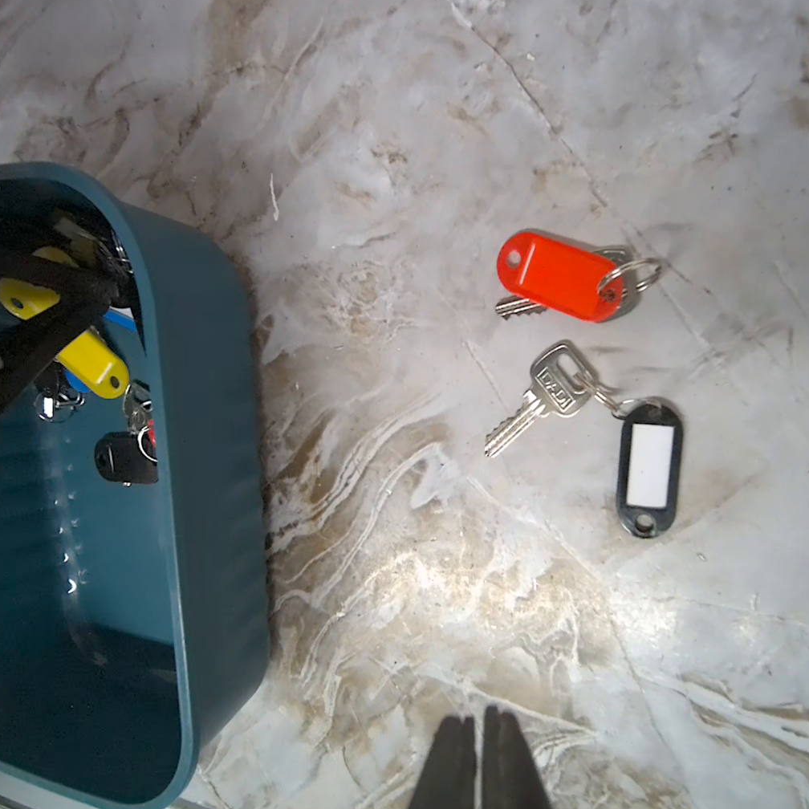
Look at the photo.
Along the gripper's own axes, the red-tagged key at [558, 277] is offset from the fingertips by 3 centimetres to the right, 5 centimetres up and 14 centimetres forward.
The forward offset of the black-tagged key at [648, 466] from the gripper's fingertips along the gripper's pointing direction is 11 centimetres.
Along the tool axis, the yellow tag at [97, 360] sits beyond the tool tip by 19 centimetres.
